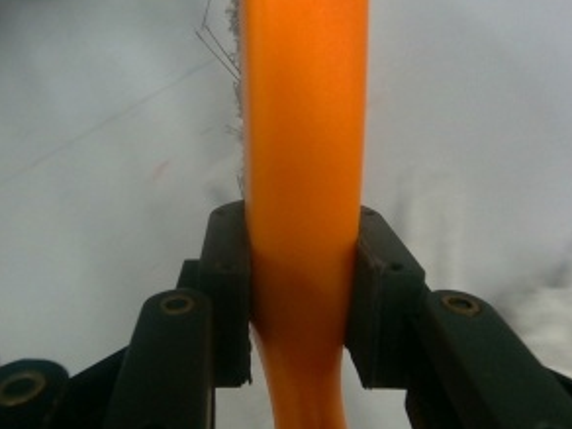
### please estimate depth for pixel (x=349, y=108)
a. 3.0 centimeters b. 4.8 centimeters c. 7.9 centimeters
c

### Quick check: how far is pixel (x=167, y=95) from pixel (x=510, y=85)?
a. 9.0 centimeters b. 5.0 centimeters c. 16.3 centimeters
c

### How far would I have to move to get from pixel (x=394, y=81) to pixel (x=343, y=277) in a straight line?
a. 41.8 centimeters b. 14.5 centimeters c. 24.6 centimeters
b

